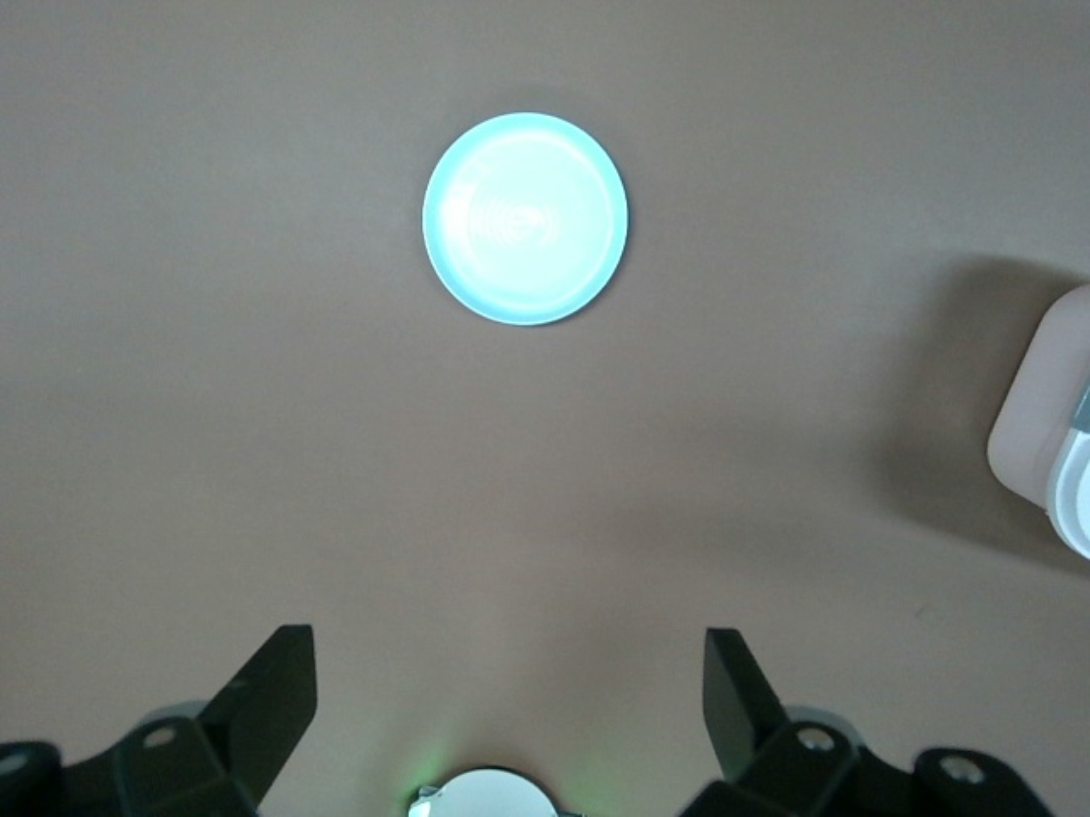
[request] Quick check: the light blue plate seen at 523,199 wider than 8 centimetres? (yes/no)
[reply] yes
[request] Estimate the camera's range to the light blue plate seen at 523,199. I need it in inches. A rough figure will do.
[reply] 24 inches
